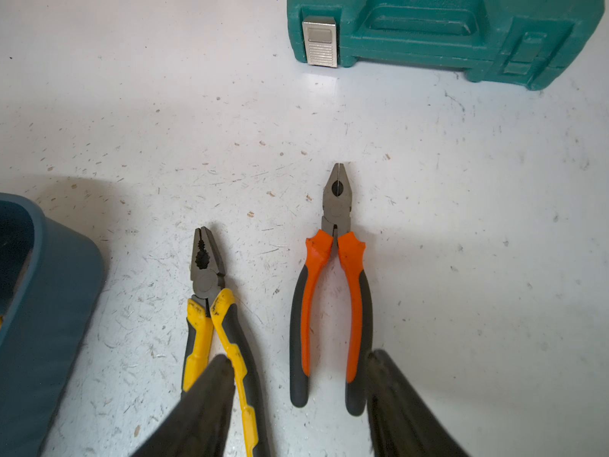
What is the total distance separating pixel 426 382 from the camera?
0.170 m

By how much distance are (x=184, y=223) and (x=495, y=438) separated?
262 mm

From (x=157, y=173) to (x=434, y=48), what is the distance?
0.278 metres

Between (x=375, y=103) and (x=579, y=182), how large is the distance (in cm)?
16.9

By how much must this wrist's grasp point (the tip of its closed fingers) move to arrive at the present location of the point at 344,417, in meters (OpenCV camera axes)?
(0.024, 0.064, 0.072)

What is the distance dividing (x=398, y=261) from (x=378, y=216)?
3.7 centimetres

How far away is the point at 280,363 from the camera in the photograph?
18.3cm

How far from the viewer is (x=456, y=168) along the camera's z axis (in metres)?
0.217

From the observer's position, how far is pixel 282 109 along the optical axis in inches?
10.20

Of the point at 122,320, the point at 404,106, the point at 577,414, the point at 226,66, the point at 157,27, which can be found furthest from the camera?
the point at 157,27

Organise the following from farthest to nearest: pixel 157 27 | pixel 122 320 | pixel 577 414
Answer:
1. pixel 157 27
2. pixel 122 320
3. pixel 577 414

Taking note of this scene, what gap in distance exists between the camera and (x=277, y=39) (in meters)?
0.297

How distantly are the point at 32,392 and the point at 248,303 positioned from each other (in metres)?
0.145

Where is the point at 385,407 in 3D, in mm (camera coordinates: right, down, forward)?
(24, 50, 79)

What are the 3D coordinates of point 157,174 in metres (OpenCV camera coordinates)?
(-0.147, -0.050, 0.250)

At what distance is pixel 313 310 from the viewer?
0.628ft

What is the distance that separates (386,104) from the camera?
247 mm

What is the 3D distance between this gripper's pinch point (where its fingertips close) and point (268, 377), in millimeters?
101

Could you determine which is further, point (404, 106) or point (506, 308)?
point (404, 106)

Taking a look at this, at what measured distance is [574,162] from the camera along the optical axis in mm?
209

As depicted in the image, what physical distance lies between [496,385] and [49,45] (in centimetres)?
62.0

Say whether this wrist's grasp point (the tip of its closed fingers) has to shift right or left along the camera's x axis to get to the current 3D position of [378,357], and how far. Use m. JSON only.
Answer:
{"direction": "right", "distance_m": 0.024}

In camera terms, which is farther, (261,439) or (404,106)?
(404,106)

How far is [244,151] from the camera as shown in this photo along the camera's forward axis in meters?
0.247

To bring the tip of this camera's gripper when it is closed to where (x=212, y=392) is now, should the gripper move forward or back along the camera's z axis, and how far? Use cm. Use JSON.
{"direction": "back", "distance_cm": 2.0}

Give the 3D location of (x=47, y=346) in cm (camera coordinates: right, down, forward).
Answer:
(-17.2, 7.4, 16.5)

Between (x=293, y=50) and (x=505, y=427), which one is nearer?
(x=505, y=427)
